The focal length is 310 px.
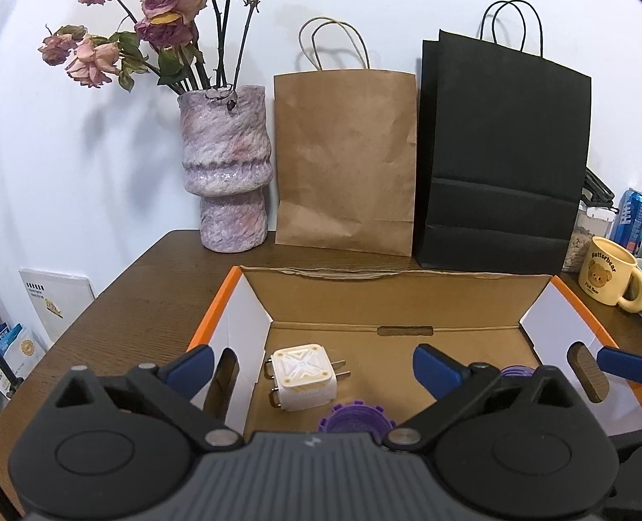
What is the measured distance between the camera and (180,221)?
22.40 inches

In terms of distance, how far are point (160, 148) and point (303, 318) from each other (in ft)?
1.435

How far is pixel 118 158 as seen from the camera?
1.694ft

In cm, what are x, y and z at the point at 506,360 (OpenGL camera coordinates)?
(18.6, -9.8, -26.0)

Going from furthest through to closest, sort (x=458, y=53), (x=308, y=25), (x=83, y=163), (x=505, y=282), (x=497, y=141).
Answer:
1. (x=83, y=163)
2. (x=308, y=25)
3. (x=497, y=141)
4. (x=458, y=53)
5. (x=505, y=282)

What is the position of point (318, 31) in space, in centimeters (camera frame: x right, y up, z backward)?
(-0.1, 35.4, -38.6)

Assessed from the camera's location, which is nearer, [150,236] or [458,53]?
[458,53]

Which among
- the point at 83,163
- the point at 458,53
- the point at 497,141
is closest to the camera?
the point at 458,53

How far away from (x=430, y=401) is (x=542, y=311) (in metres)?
0.165

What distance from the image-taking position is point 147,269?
1.358ft

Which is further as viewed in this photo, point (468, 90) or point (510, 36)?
point (510, 36)

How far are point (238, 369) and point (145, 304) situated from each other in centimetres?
19.5

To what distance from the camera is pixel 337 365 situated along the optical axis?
25.8cm

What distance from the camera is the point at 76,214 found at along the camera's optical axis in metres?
0.585

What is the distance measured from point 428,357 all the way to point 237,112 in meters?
0.368

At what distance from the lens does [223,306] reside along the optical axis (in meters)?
0.229

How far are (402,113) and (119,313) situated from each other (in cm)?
45.3

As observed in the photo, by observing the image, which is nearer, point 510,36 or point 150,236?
point 510,36

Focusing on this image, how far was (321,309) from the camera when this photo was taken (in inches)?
11.75

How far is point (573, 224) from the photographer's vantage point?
0.364 metres

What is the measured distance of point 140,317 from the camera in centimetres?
31.7

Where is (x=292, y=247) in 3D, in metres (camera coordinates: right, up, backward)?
(-0.043, 0.021, -0.479)

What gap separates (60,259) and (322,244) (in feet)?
2.506
